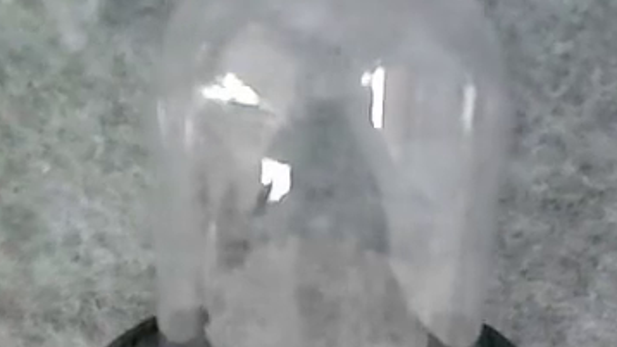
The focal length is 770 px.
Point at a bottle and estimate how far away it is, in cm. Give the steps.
Pixel: (335, 114)
Edges: (157, 208), (493, 213)
Size in pixels = √((493 - 157)² + (213 - 208)²) = 336 px
True size ≈ 4.9 cm
Depth = focal length × true size / size in pixels = 770 × 4.9 / 336 = 11.2 cm
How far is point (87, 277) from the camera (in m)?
0.125
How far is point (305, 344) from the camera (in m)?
0.120
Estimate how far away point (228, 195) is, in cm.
11.0
